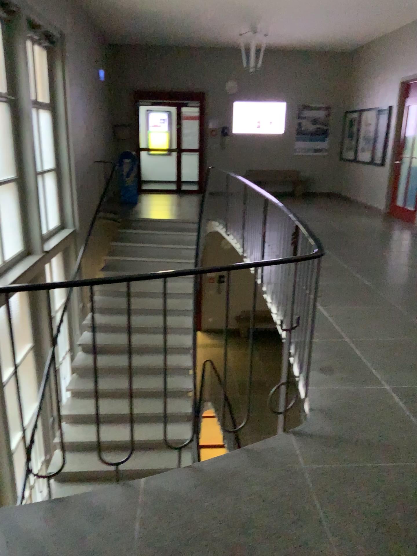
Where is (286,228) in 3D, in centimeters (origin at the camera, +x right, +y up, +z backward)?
(70, 39, -409)

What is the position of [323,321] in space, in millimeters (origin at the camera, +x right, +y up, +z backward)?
(938, -401, -3742)

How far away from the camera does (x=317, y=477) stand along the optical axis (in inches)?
79.4

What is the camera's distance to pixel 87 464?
194cm

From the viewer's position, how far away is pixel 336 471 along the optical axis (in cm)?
206

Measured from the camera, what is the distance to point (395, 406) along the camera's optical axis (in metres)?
2.57

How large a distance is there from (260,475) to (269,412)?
1.40ft

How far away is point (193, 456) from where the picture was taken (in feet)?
6.98

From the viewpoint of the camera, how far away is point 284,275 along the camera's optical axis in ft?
13.8

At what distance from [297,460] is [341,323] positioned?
1.78 meters

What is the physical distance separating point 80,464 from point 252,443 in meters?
0.81

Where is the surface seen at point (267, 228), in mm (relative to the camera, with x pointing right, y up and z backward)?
(547, 403, -4254)

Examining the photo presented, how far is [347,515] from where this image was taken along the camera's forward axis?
1822 millimetres

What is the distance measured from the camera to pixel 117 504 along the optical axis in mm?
1841

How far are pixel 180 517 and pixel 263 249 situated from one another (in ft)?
9.33

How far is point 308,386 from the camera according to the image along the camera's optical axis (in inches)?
108
